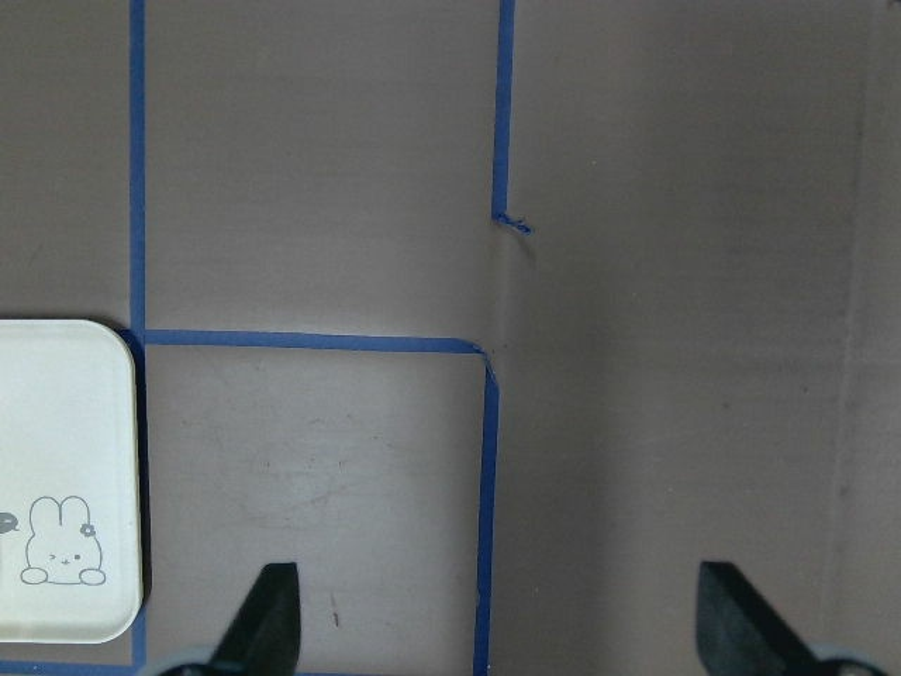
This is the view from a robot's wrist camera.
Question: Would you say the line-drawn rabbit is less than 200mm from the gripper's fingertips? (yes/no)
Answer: No.

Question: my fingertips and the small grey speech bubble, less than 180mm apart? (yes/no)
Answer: No.

